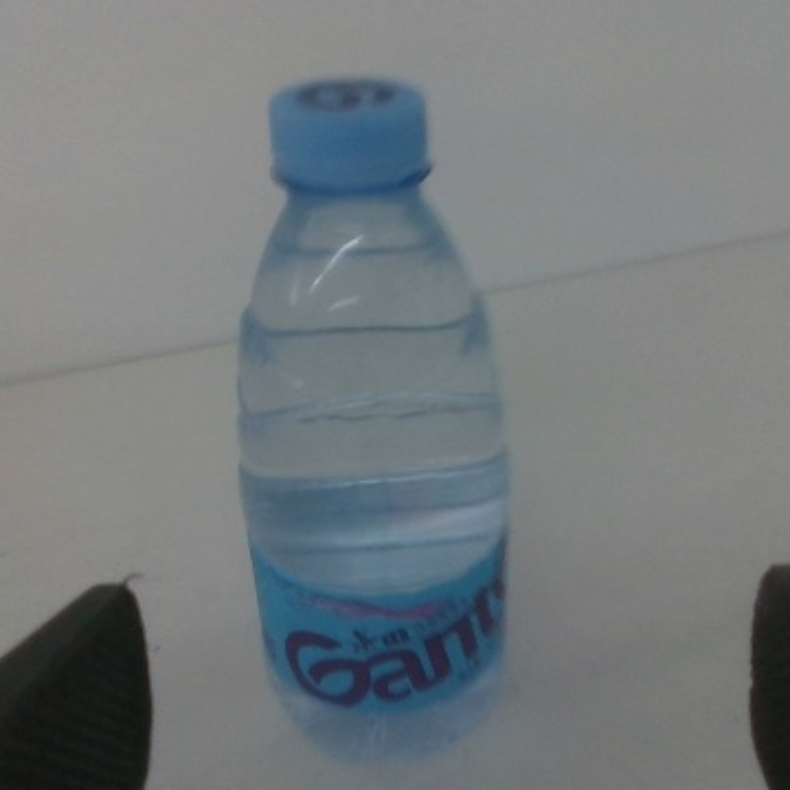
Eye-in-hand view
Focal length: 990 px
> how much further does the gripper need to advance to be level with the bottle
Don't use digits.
One hundred millimetres.
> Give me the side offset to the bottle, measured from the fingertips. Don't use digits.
Left: thirteen millimetres.
